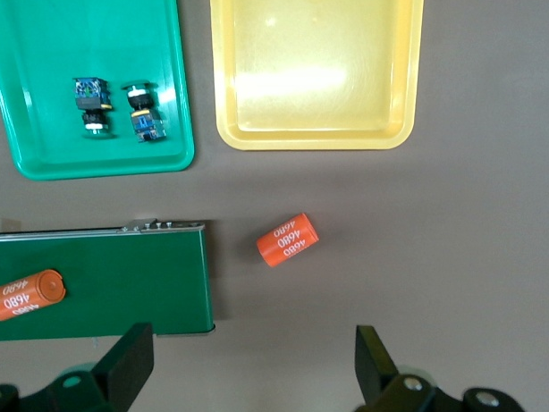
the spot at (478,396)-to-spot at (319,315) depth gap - 45.8 centimetres
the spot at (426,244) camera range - 52.3 centimetres
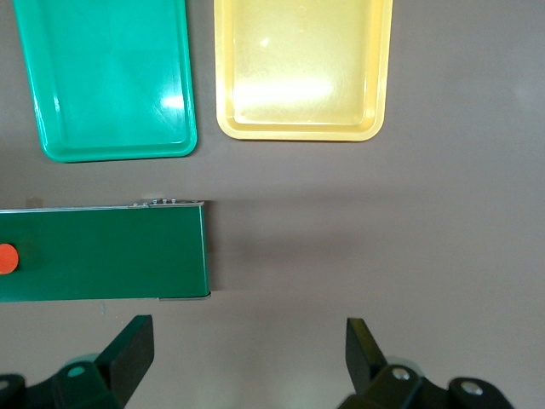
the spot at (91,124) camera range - 54.1 centimetres
